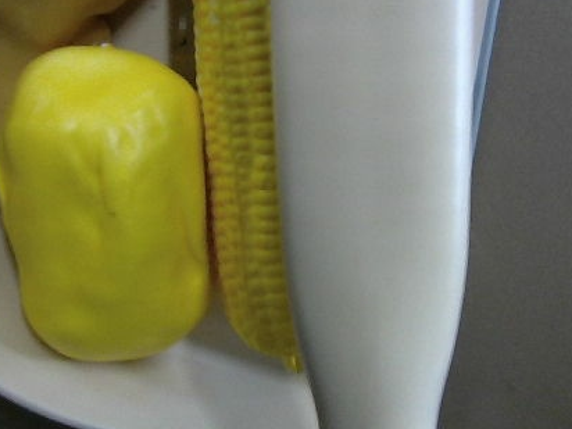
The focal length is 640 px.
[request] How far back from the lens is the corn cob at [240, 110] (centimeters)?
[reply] 14.9
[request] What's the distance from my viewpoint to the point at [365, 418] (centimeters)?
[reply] 11.0
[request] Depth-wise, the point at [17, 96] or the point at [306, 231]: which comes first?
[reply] point at [306, 231]
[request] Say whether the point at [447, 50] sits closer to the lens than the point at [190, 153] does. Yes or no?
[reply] Yes.
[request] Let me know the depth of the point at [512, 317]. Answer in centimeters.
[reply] 22.7
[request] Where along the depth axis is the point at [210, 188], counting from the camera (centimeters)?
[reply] 17.6
